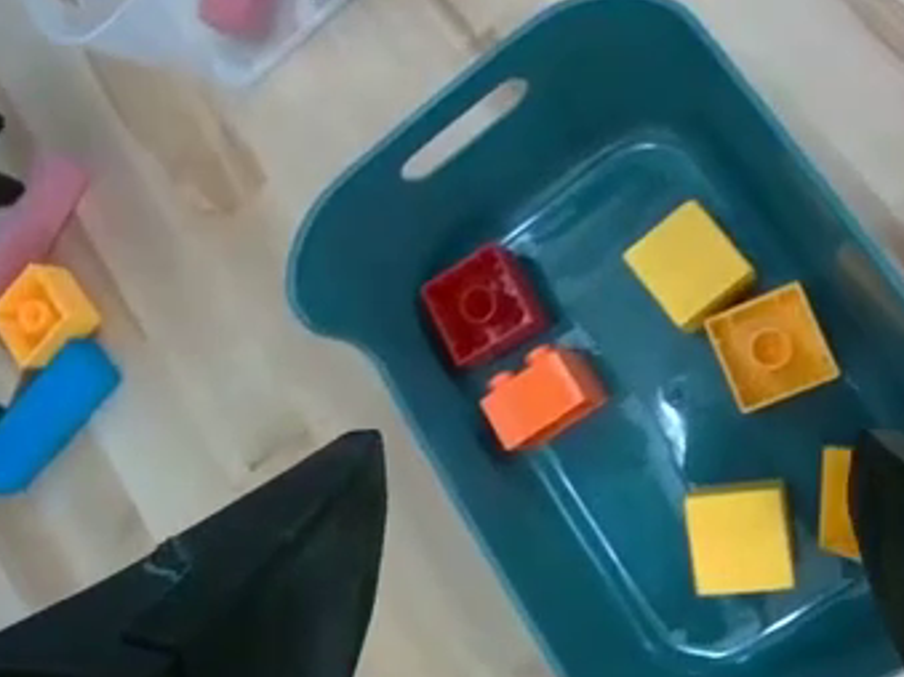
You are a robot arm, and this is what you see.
**Question:** For someone being photographed and looking back at this camera, is the pink bar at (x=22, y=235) on their right or left?
**Answer:** right

**Question:** To widen the gap between the red cube at (x=481, y=294) and the pink bar by nudging only the pink bar, which side of the pink bar do you touch, right or left, in the camera's view?
**Answer:** right

**Question:** If the teal tray at (x=641, y=131) were dragged vertically to the bottom of the photo, would the bottom-left quarter contain it?
**Answer:** no

